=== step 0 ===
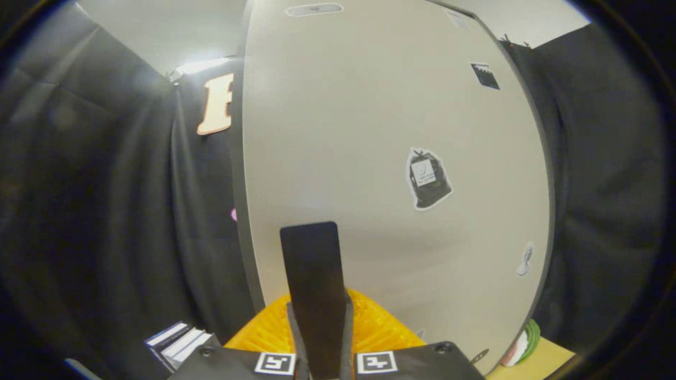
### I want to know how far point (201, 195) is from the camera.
0.694m

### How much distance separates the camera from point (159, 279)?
0.520m

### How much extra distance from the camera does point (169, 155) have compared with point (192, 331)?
0.358m

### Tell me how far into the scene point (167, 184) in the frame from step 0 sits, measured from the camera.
0.681m

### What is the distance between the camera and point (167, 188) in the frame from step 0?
0.676m

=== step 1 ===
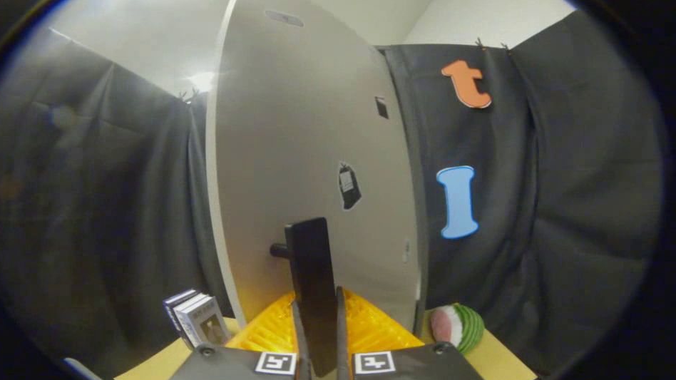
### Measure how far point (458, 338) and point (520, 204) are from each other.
0.635m

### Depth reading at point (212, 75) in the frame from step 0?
0.816m

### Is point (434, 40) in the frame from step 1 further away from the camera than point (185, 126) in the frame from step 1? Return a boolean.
true

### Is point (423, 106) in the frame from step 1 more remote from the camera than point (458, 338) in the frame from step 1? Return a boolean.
true

